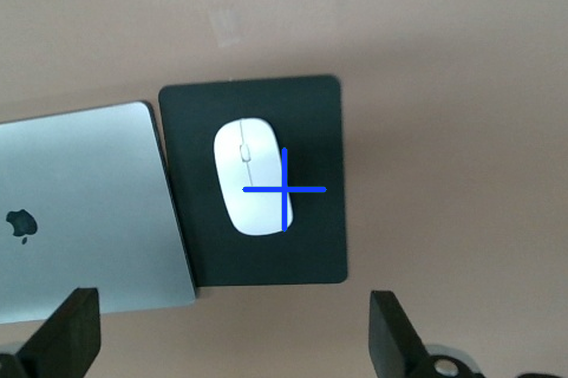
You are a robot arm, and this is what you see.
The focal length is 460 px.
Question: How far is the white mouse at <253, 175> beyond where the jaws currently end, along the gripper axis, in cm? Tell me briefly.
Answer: 24.5 cm forward.

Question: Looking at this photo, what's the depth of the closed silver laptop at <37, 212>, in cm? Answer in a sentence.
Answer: Its depth is about 43.8 cm.

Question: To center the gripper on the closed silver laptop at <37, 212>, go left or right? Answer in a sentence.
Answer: The answer is left.

